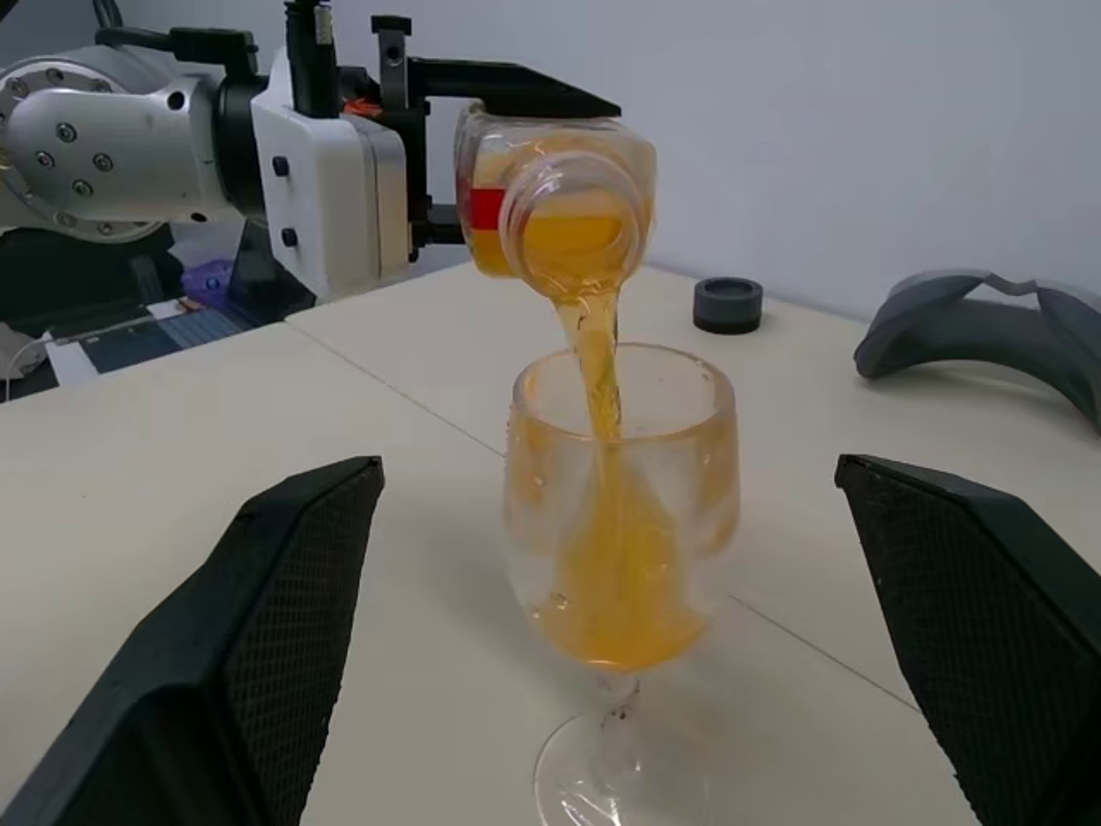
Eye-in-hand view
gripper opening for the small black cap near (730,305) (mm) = 63
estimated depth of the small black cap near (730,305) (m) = 0.625
